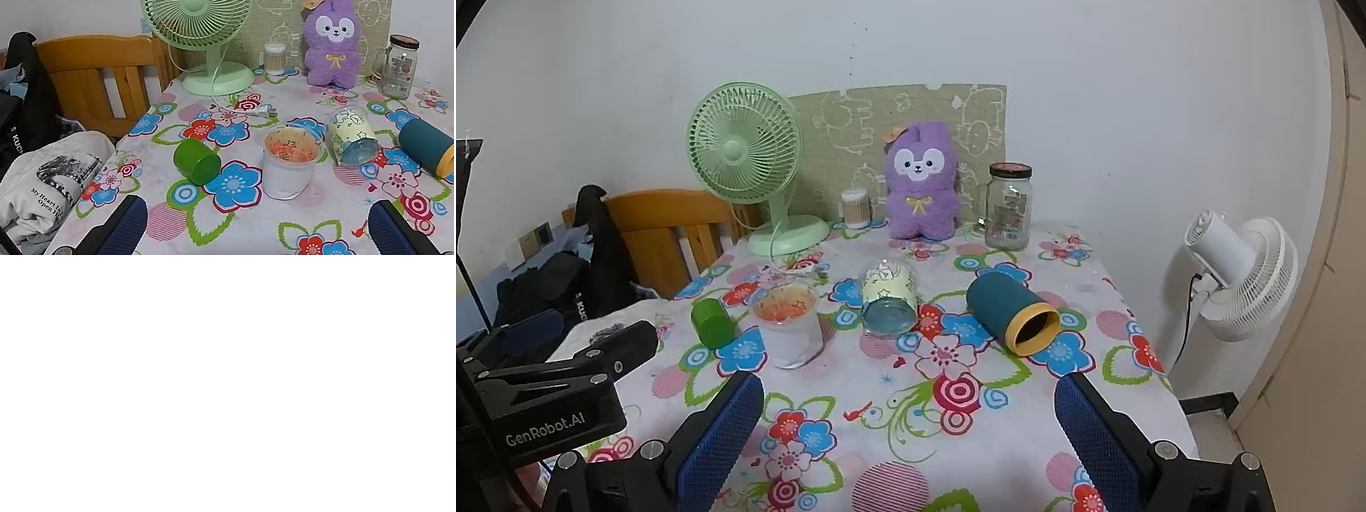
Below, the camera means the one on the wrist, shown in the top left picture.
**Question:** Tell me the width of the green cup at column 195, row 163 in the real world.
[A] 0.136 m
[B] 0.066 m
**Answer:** B

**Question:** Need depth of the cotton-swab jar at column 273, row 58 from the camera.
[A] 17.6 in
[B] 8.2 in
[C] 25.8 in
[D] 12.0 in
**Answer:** C

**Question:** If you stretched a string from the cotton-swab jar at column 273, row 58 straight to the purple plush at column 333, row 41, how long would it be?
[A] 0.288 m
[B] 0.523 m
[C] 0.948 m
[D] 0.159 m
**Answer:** D

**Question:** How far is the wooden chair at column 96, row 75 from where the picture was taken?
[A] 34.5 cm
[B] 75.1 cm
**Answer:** B

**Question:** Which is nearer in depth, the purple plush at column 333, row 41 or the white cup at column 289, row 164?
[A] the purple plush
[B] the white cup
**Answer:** B

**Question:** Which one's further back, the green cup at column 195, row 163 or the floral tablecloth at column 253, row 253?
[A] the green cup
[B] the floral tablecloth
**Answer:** A

